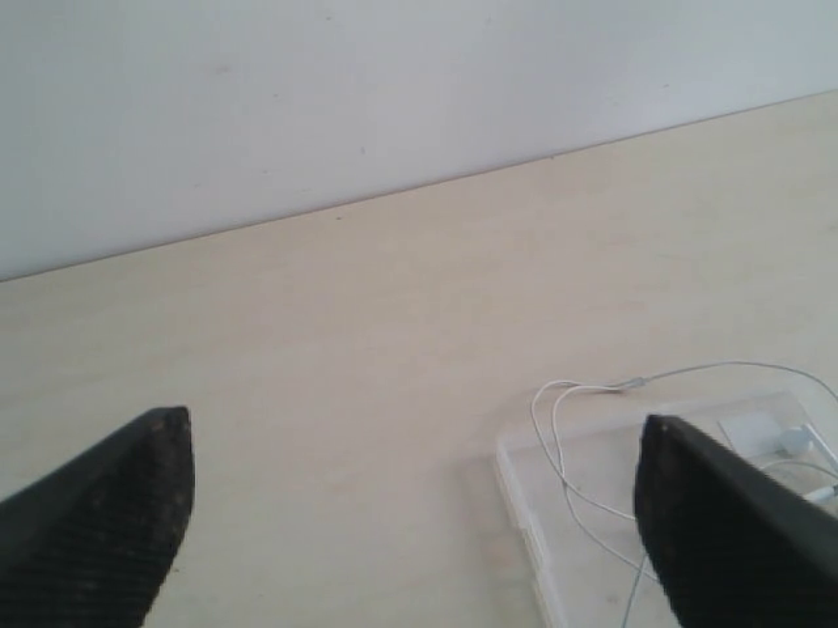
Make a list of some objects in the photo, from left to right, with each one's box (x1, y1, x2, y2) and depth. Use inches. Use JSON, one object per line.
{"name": "clear plastic box", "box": [496, 389, 835, 628], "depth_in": 12.6}
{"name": "white cable", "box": [530, 379, 640, 570], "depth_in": 14.1}

